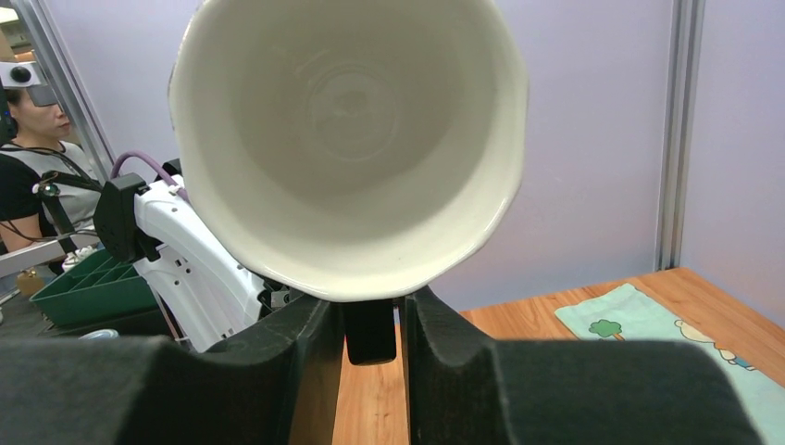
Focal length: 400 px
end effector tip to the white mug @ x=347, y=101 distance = 6.2 centimetres
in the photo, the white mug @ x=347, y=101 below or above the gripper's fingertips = above
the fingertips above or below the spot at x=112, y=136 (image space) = below
